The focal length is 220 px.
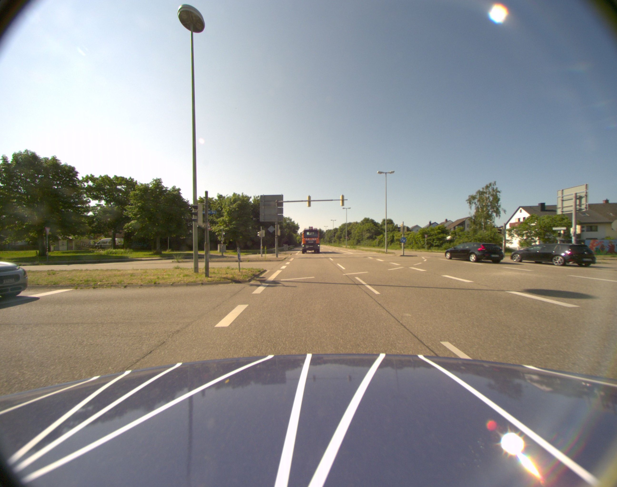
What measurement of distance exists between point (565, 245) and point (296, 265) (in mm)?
40701

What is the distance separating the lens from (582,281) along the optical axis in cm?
821

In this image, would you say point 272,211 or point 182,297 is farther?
point 272,211

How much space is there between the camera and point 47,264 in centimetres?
1899

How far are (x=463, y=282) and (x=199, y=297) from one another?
9279mm

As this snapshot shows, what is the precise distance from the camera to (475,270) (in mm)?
11213

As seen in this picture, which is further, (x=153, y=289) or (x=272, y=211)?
(x=272, y=211)

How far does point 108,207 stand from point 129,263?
35159 millimetres

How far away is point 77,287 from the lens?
779cm

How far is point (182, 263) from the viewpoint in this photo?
1908 centimetres

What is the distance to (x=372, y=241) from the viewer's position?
251ft

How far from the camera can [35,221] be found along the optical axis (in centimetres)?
2320

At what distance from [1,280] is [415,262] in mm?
18757

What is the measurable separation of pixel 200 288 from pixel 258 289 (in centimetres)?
212

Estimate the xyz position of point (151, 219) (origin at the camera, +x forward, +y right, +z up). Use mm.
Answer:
(25898, -18896, 3168)

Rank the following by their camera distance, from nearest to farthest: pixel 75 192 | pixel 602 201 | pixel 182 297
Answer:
pixel 182 297 < pixel 75 192 < pixel 602 201

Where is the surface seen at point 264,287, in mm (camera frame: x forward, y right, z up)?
(8039, -1697, -1555)

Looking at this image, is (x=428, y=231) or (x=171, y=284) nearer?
(x=171, y=284)

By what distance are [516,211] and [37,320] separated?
80.9 metres

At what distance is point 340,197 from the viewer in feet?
74.6

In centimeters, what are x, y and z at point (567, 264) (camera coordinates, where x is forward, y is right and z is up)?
(1305, 1551, -109)

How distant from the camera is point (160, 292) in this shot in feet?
24.4

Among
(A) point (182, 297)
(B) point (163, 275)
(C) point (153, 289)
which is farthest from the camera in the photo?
(B) point (163, 275)
